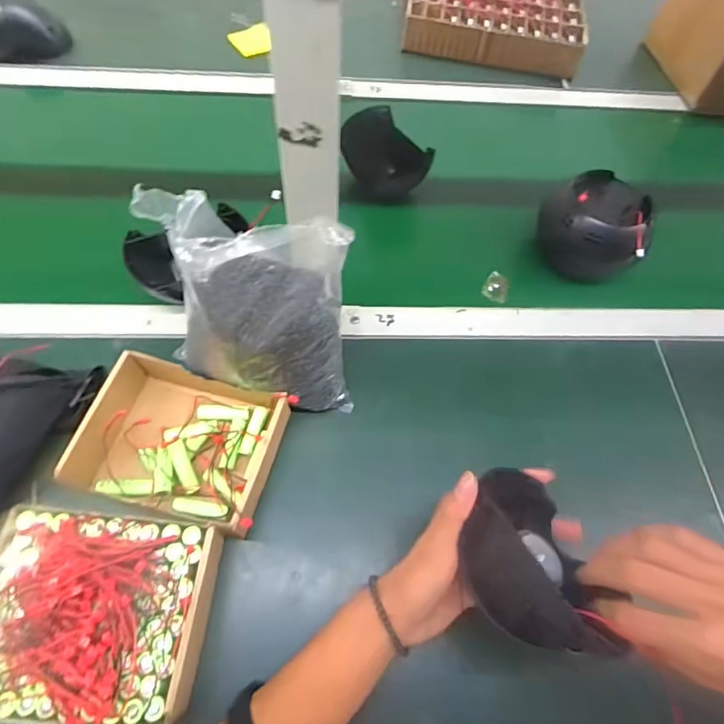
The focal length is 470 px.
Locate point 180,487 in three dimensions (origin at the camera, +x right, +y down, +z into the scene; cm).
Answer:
(-16.6, 11.5, 43.3)

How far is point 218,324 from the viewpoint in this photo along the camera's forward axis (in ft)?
1.247

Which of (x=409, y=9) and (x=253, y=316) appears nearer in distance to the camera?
(x=253, y=316)

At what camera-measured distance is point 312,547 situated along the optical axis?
1.425 ft

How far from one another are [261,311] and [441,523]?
21.5cm

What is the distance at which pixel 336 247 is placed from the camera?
1.138 feet

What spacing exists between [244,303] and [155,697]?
29.1 centimetres

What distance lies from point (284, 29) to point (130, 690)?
1.428 ft

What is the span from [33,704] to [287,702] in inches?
6.85

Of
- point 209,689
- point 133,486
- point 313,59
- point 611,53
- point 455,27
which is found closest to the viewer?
point 313,59

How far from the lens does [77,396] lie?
1.491 feet

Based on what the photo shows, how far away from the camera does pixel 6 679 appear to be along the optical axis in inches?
12.95

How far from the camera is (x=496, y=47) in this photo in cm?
78.2

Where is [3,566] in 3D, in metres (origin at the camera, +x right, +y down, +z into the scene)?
(-0.273, 0.156, 0.360)

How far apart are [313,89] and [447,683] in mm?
456

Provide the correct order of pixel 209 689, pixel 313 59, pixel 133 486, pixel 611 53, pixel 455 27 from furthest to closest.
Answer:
1. pixel 611 53
2. pixel 455 27
3. pixel 133 486
4. pixel 209 689
5. pixel 313 59

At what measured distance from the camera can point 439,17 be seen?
2.573 ft

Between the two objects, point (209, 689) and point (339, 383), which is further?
point (339, 383)

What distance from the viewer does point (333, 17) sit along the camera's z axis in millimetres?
255

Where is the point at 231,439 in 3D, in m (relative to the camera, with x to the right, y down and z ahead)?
(-0.127, 0.075, 0.458)

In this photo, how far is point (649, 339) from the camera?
0.566 meters

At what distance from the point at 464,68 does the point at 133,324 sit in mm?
698

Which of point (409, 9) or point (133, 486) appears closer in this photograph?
point (133, 486)
